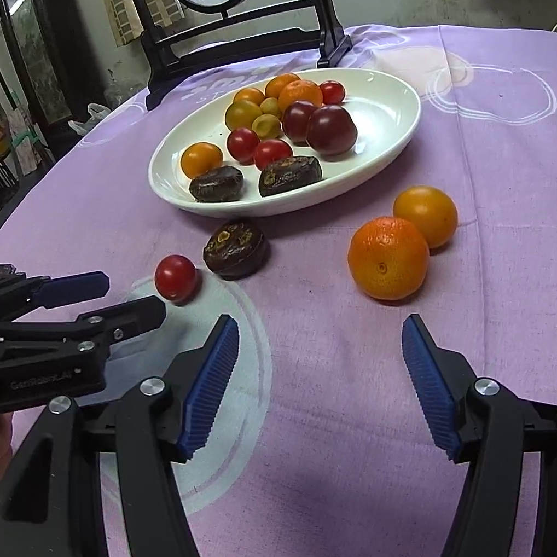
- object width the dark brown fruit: 0.042 metres
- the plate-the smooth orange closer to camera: the smooth orange
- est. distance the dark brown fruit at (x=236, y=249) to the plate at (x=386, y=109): 0.203 metres
